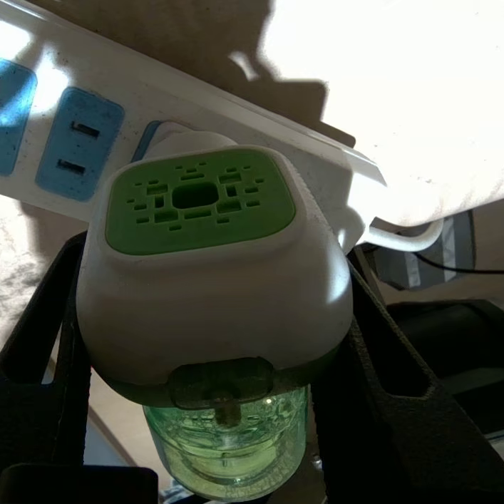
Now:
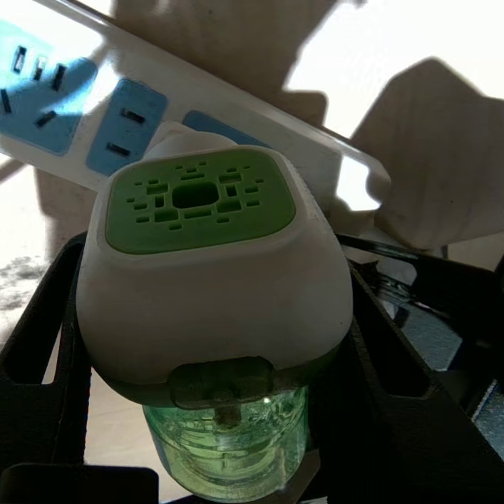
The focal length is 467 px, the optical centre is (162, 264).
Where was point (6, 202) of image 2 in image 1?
[1, 209]
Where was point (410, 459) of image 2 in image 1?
on the gripper
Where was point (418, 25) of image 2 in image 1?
out of view
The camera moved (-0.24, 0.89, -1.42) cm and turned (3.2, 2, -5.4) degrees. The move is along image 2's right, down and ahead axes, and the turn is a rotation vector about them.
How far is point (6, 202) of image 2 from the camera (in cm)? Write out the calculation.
Same point in image 1: (1, 209)
Lens distortion: small
Without the rotation = (1, 209) rotated by (-3.2, -2, 5.4) degrees = (-12, 219)
Parallax in x = -12 - 6 = -18 px
Pixels from centre = -12 - 162 = -174 px
Depth = (focal length · move right - pixels from centre · move ahead) / parallax = (467 · (-0.24) - (-174) · (-1.42)) / (-18) = (-112.08 - 247.08) / (-18) = -359.16 / (-18) = 20.0 cm
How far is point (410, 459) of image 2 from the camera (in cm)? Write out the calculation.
Same point in image 1: it moves with the camera, so can't triangulate
Depth by eye ≈ 7.0 cm
